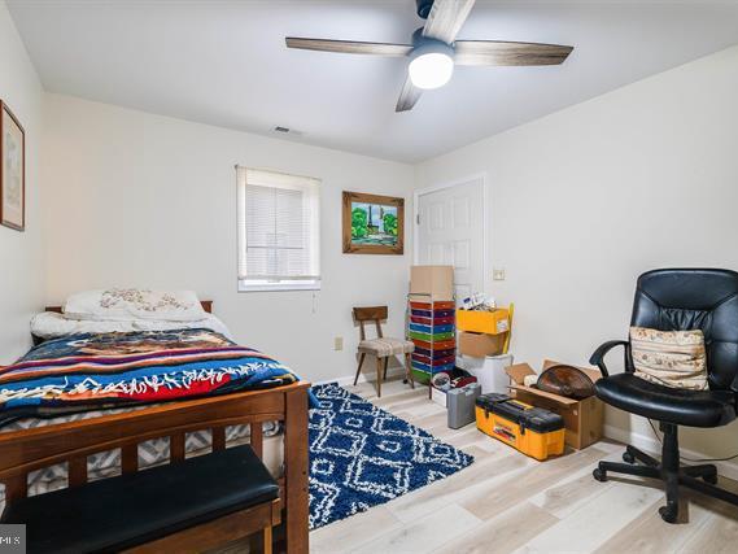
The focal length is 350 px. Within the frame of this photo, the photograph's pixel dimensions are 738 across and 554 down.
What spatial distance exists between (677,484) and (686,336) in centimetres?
74

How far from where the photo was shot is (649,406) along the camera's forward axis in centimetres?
176

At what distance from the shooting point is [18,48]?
71.2 inches

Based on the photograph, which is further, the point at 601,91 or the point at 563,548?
the point at 601,91

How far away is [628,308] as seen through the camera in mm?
2481

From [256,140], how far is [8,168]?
1.86 meters

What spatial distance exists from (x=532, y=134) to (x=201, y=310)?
9.78 ft

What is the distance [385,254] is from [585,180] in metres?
1.98

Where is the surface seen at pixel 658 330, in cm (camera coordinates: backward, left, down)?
(-215, -167, 31)

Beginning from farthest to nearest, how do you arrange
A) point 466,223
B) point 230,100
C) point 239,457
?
point 466,223
point 230,100
point 239,457

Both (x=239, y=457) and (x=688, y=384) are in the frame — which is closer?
(x=239, y=457)

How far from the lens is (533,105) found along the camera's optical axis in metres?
2.74

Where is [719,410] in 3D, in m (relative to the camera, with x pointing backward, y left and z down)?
(-1.64, -1.53, 0.59)

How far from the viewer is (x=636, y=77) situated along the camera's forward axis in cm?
237

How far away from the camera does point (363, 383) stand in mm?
3742

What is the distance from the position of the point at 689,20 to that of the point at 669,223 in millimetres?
1094

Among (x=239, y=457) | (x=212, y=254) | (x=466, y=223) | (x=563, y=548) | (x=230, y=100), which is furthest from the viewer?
(x=466, y=223)

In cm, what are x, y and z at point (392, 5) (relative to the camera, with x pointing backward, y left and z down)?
(-164, -10, -125)

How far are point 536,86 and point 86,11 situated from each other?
261cm

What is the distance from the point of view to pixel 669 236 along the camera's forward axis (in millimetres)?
2324

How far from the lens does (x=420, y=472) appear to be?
6.70 feet

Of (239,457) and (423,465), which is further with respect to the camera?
(423,465)

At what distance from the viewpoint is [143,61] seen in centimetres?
205
